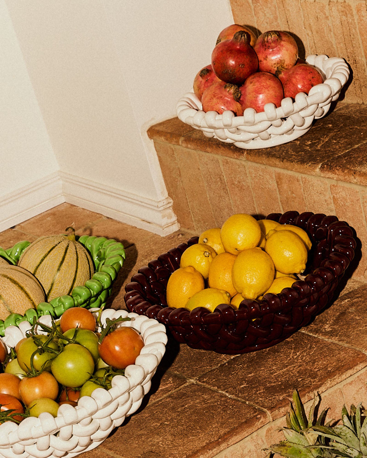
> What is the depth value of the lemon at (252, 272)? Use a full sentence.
From the viewpoint of this photo, the lemon at (252, 272) is 151 centimetres away.
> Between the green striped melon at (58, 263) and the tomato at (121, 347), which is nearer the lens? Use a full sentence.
Depth-wise, of the tomato at (121, 347) and the green striped melon at (58, 263), the nearer is the tomato.
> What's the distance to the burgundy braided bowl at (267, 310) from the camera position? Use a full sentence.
The distance between the lens and the burgundy braided bowl at (267, 310) is 146 centimetres.
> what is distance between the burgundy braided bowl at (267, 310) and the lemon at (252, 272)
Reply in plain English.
Straight-line distance, the burgundy braided bowl at (267, 310) to the lemon at (252, 272): 7 centimetres.
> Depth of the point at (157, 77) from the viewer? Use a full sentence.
From the lens, the point at (157, 77) is about 206 centimetres away.
